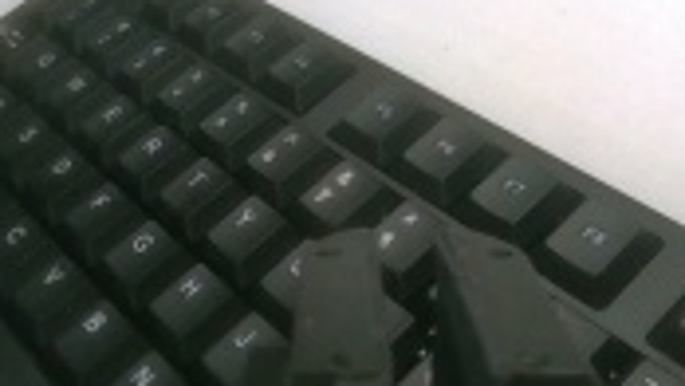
Along the camera's viewing axis, the spot at (450, 45) is 239 millimeters out.
Along the camera's viewing axis, the spot at (151, 356) is 164 millimeters out.
Along the camera's viewing axis, the spot at (458, 29) is 243 millimeters out.
Along the camera's viewing axis, the spot at (230, 80) is 213 millimeters out.
Along the camera's viewing axis, the spot at (364, 112) is 193 millimeters out.
Along the camera's viewing axis, the spot at (450, 108) is 192 millimeters out.
Seen from the camera, the spot at (242, 112) lies at a depth of 203 millimeters.
